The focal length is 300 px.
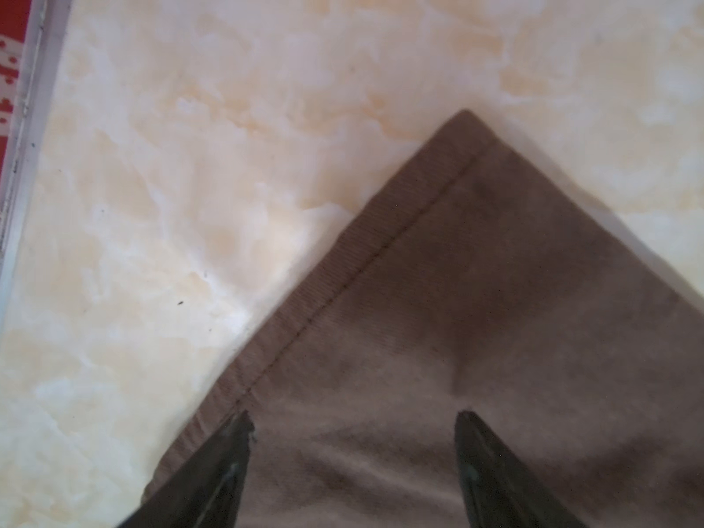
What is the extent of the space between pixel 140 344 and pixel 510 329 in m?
0.15

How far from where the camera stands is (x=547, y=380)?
0.344 ft

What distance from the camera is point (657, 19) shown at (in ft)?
0.26

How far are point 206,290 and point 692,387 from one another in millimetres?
176

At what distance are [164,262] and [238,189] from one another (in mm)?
43

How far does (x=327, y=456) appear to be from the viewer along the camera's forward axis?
12.5 cm

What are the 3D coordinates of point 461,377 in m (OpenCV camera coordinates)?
(0.040, 0.038, 0.108)

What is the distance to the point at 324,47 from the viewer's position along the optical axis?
3.58 inches

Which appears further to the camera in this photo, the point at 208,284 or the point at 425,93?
the point at 208,284

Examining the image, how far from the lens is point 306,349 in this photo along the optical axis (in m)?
0.11

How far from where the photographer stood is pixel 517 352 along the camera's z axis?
4.06 inches

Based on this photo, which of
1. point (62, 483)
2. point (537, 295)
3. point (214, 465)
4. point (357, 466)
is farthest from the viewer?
point (62, 483)

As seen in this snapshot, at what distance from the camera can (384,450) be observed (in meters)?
0.12

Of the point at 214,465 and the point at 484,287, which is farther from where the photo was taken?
the point at 484,287

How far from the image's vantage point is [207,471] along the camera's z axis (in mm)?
71

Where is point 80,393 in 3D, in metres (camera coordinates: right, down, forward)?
(-0.129, 0.058, 0.140)

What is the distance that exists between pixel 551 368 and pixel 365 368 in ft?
0.21

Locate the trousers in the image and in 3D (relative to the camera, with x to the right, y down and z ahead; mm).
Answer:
(495,296), at (48, 10, 100)
